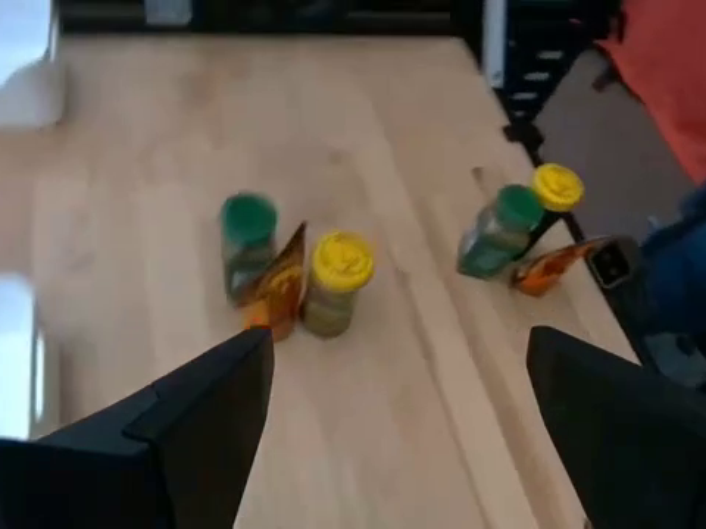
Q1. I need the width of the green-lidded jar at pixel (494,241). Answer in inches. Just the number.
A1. 2.0

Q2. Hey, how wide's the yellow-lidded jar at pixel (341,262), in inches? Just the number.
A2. 1.5

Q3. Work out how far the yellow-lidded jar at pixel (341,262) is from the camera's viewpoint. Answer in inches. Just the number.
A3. 14.0

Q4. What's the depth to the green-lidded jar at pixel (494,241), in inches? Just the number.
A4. 17.6

